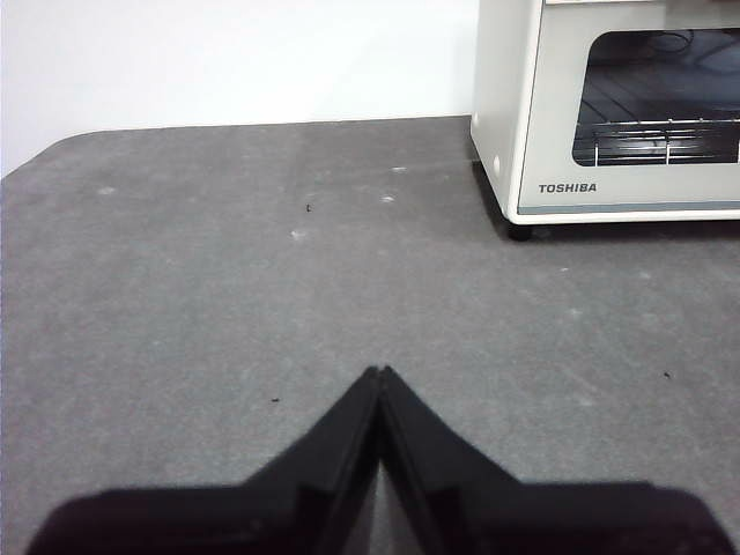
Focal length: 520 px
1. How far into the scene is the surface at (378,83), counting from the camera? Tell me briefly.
699 millimetres.
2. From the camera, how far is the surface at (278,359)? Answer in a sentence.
The camera is 314 millimetres from the surface at (278,359).
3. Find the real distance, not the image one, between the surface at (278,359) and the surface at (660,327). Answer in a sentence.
It comes to 237 millimetres.
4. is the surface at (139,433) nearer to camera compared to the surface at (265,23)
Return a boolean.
true
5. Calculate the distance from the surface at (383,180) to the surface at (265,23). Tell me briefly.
Around 285 millimetres, point to point.
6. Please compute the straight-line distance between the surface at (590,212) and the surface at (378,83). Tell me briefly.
Somewhere around 403 millimetres.
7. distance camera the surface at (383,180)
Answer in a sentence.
It's about 538 millimetres away.
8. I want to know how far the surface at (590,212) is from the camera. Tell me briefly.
Estimated at 392 millimetres.
